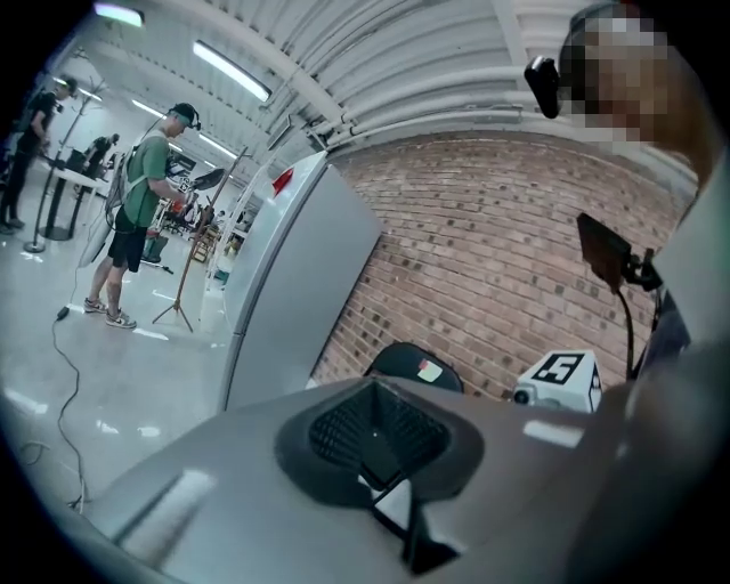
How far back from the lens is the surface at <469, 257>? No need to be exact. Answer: Looks like 0.74 meters.
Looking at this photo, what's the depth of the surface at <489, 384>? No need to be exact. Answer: It's roughly 0.55 meters from the lens.
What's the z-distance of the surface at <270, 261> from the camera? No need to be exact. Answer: 0.63 meters or so.
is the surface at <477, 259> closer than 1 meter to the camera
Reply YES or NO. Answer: YES
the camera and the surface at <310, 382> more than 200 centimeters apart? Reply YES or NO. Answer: NO
